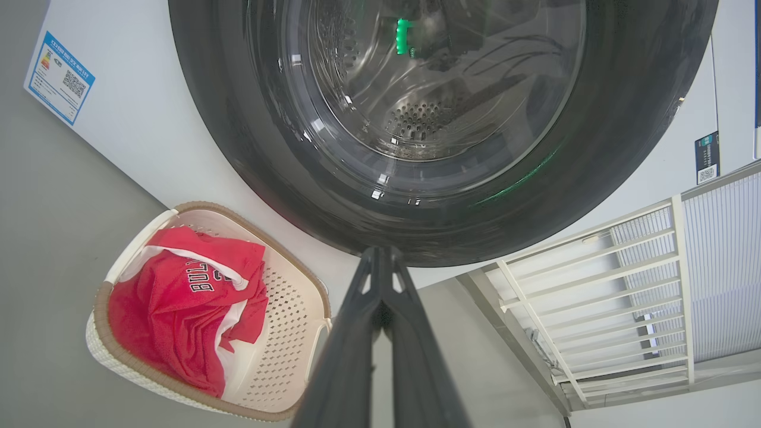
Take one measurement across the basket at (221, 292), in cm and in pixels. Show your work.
Physical span ≈ 25.4 cm
Endpoints: (176, 400), (250, 223)
Span in the image = √((250 − 176)² + (400 − 223)²) = 192 px
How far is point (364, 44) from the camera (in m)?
0.36
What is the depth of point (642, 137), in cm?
28.9
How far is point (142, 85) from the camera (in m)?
0.38
